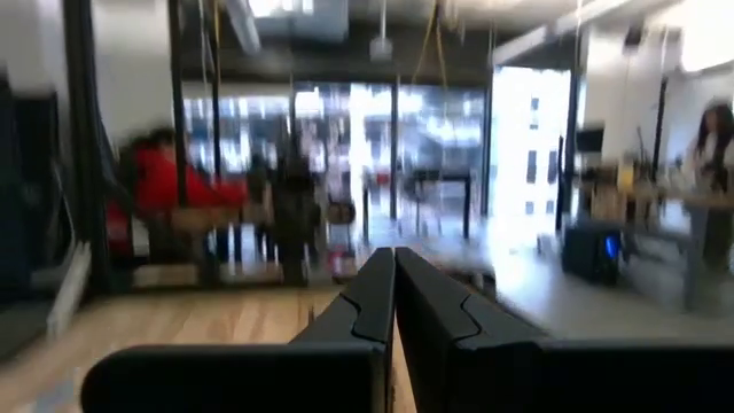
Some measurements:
Question: Could you estimate how far the point at (x=198, y=43) is from the camera (feet)?
Answer: 10.3

Question: Can you tell how far the point at (x=377, y=265) is from the camera (feet)?
Answer: 0.3

Question: Report the depth value at the point at (x=682, y=53). I need it in feet.
Answer: 11.8

